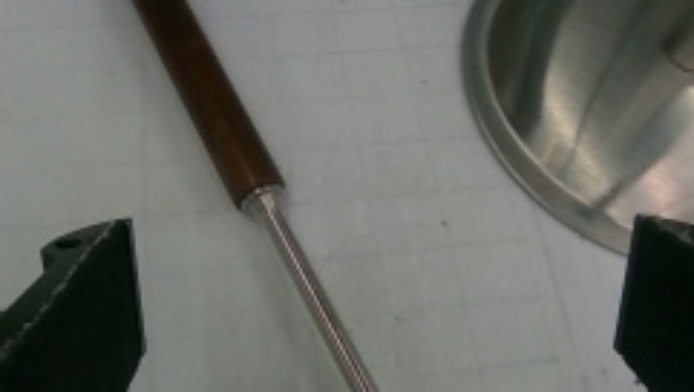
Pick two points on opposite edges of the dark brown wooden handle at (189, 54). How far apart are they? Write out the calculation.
Physical span ≈ 1.5 cm
Endpoints: (167, 65), (209, 45)
Span in pixels = √((209 - 167)² + (65 - 45)²) = 47 px
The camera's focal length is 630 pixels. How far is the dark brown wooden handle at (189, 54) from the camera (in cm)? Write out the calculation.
Distance = focal length · physical span / span in pixels = 630 · 1.5 / 47 = 20.1 cm
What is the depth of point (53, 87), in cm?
21.4
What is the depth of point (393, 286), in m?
0.193
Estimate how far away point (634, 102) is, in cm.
21.6
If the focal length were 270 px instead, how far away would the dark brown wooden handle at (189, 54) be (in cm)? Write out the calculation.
Distance = focal length · physical span / span in pixels = 270 · 1.5 / 47 = 8.6 cm
